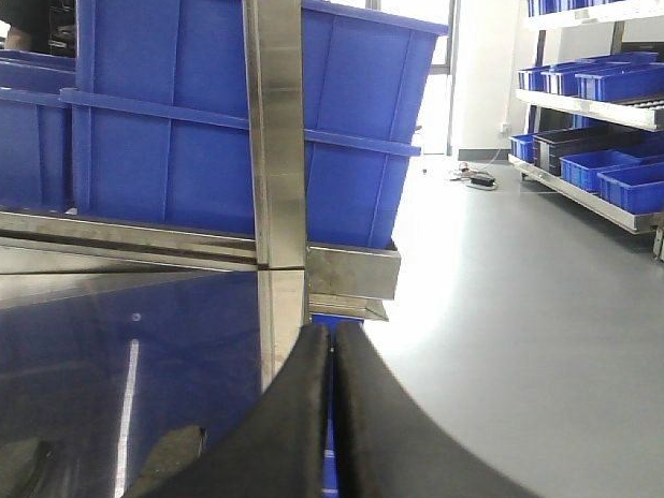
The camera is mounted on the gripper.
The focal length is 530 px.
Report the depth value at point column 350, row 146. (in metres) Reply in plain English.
The z-distance from the camera to point column 350, row 146 is 0.714m.
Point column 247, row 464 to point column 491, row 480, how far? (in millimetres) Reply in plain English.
The distance separating point column 247, row 464 and point column 491, row 480 is roughly 29mm.
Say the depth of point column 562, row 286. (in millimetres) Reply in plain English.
Measured from the camera, point column 562, row 286 is 2737mm away.
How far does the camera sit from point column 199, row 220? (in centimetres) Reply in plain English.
In this image, the depth of point column 199, row 220 is roughly 74.3cm.
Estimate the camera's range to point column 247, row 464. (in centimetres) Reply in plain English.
Along the camera's viewing axis, point column 247, row 464 is 6.6cm out.
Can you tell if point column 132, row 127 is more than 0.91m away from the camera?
Nope
